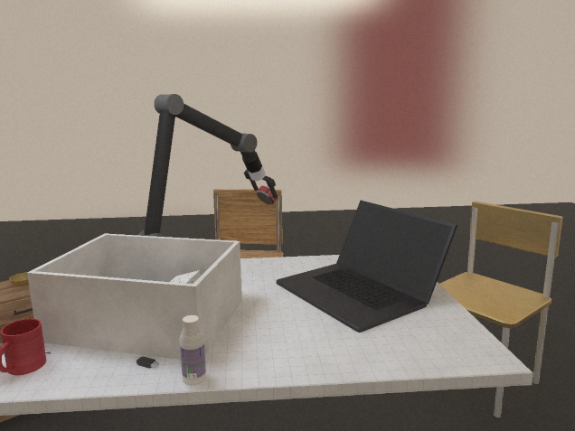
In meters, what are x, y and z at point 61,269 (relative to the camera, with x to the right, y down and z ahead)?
(-0.547, 0.132, 1.101)

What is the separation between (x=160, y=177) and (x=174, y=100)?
0.802 feet

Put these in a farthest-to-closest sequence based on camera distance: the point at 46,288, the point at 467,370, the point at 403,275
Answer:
the point at 403,275
the point at 46,288
the point at 467,370

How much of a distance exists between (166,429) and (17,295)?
0.92m

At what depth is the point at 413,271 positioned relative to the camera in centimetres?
126.6

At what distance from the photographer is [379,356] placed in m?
0.99

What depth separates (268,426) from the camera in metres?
2.03

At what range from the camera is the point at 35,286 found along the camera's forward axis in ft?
3.31

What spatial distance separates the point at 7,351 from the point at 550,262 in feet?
7.12

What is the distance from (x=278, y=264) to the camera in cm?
152.0

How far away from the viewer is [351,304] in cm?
120.0

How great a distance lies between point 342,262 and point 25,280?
5.211 ft

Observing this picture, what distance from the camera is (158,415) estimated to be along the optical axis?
2096 mm

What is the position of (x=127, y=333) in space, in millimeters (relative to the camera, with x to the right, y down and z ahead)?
(-345, 256, 990)

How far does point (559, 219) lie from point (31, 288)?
2111 millimetres

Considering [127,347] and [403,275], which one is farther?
[403,275]

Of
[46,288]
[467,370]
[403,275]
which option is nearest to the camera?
[467,370]

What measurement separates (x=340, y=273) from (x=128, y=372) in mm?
692

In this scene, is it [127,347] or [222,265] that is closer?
[127,347]

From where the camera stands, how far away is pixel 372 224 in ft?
4.68

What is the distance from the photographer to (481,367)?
3.123 feet

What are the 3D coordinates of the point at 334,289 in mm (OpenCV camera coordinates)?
(130, 207, 1294)

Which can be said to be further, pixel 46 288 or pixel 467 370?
pixel 46 288
